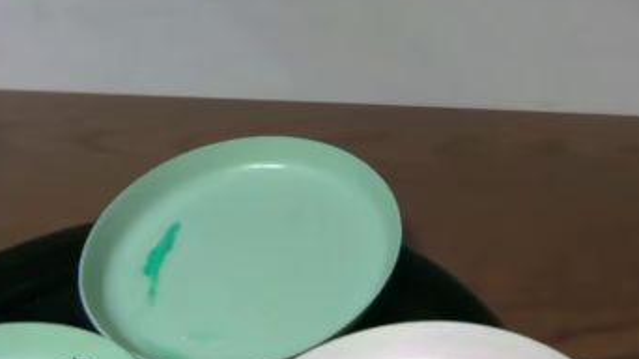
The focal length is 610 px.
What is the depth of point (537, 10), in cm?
55.4
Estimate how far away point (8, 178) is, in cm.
48.8
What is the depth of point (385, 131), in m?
0.56
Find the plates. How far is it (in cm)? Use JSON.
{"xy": [243, 249], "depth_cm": 37.4}
